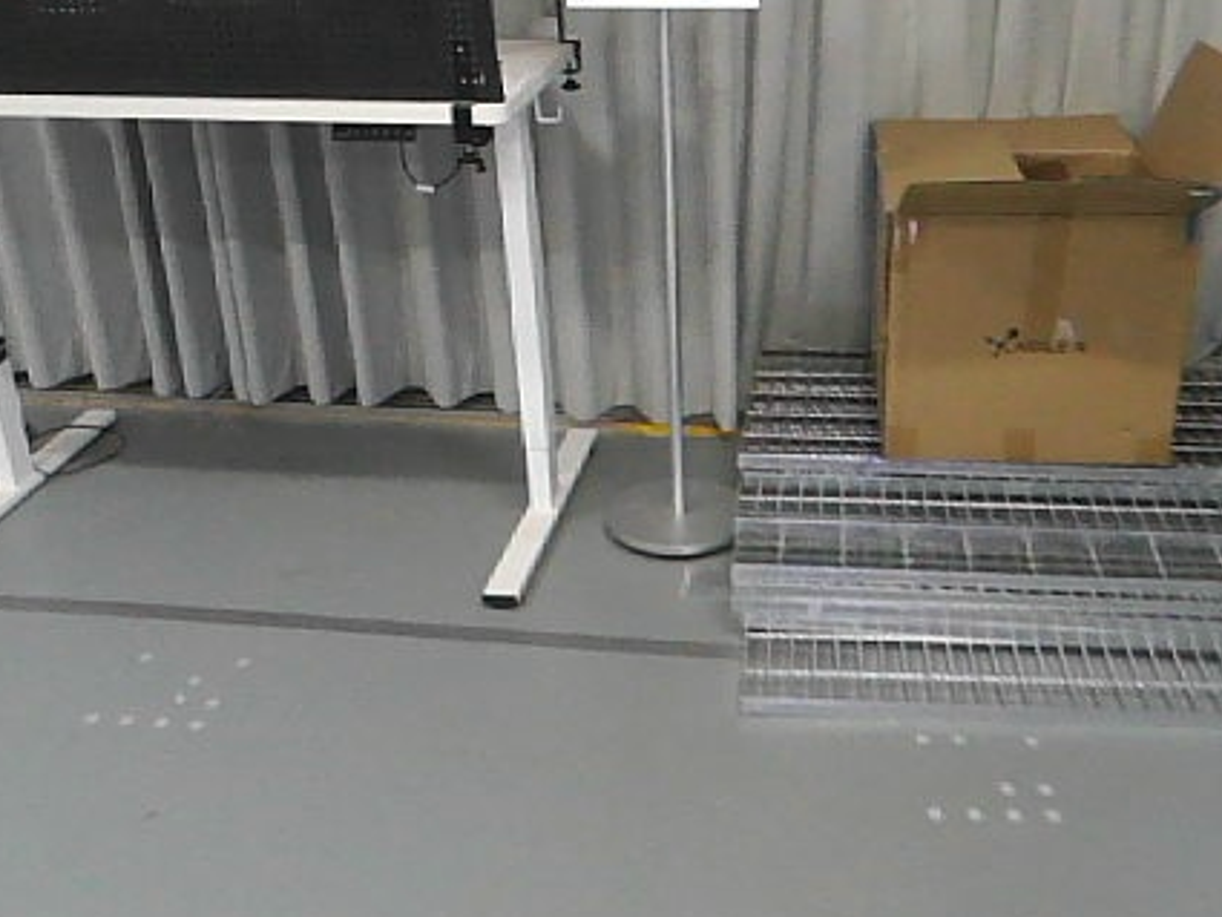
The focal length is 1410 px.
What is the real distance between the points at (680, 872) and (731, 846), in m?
0.085
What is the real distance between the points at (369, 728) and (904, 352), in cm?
104.5
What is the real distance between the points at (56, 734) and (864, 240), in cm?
177.6
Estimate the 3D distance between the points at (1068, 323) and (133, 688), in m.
1.620
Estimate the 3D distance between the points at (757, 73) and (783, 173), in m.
0.259
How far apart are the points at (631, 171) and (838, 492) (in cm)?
81.7
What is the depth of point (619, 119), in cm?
282.8
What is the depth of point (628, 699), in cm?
217.7
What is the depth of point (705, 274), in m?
2.890
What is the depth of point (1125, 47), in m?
2.777
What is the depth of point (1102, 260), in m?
2.296
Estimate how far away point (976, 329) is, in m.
2.313
